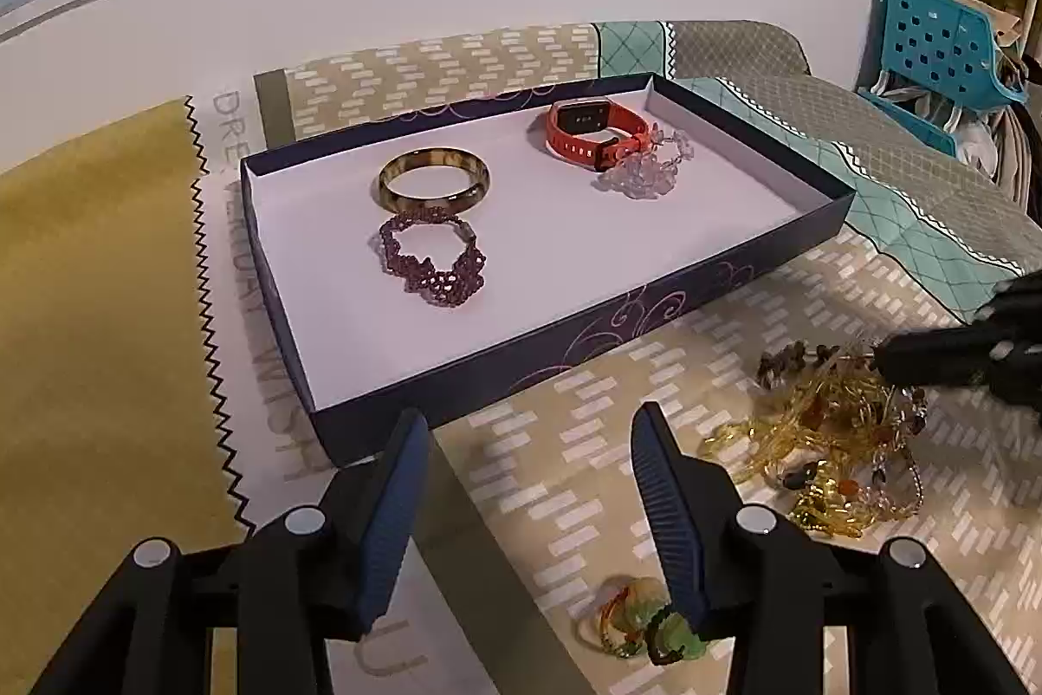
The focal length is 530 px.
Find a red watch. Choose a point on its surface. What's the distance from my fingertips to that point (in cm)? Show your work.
Where the fingertips would meet: pixel (525, 427), depth: about 13.1 cm
Red watch: pixel (590, 113), depth: about 34.1 cm
Forward = object depth - fingertip depth = 34.1 - 13.1 = 21.0 cm
Right of the fingertips: about 4.3 cm
Down from the fingertips: about -15.2 cm
Straight-line distance = sqrt(forward^2 + right^2 + down^2) = sqrt(21.0^2 + 4.3^2 + (-15.2)^2) = 26.3 cm
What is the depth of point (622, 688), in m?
0.12
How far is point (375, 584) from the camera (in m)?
0.07
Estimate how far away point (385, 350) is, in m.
0.20
